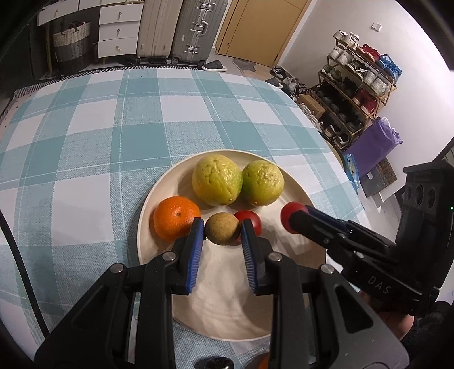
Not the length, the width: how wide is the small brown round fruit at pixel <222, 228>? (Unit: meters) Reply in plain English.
The real width of the small brown round fruit at pixel <222, 228> is roughly 0.023m.

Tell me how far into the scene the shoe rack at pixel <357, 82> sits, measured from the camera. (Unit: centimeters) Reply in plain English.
The distance between the lens and the shoe rack at pixel <357, 82> is 103.4cm.

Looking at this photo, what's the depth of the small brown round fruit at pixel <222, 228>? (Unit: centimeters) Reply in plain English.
The small brown round fruit at pixel <222, 228> has a depth from the camera of 11.6cm.

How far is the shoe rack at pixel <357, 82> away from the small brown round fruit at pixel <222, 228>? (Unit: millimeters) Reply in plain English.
As the crow flies, the shoe rack at pixel <357, 82> to the small brown round fruit at pixel <222, 228> is 1758mm.

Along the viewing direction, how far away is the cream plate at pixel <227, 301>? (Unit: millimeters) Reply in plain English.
The cream plate at pixel <227, 301> is at a depth of 130mm.

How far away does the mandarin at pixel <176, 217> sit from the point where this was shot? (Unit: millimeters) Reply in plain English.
The range from the camera to the mandarin at pixel <176, 217> is 129mm.

